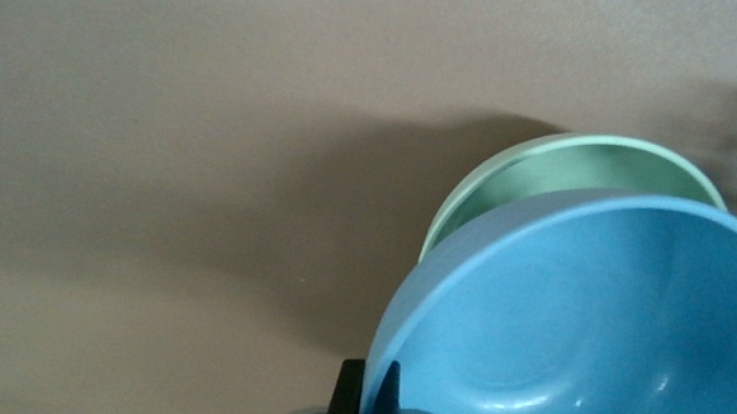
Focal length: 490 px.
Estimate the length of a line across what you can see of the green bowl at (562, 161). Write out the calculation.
Real span ≈ 9.2 cm
Edge pixels: (443, 203), (691, 163)
Span in the image = √((691 - 443)² + (203 - 163)²) = 251 px
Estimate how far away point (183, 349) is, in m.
0.28
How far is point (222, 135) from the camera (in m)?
0.23
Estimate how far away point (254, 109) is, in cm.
22.6
